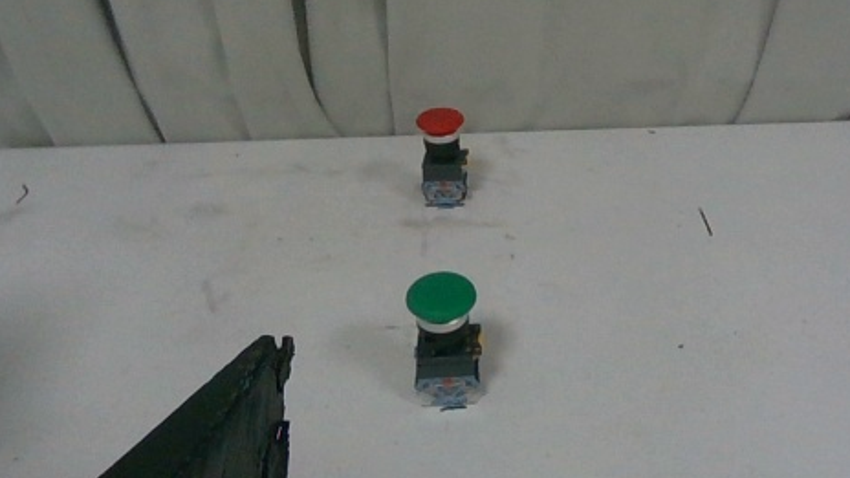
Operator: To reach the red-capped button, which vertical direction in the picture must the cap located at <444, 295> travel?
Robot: Up
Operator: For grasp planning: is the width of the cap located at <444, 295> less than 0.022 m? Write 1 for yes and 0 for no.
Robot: 0
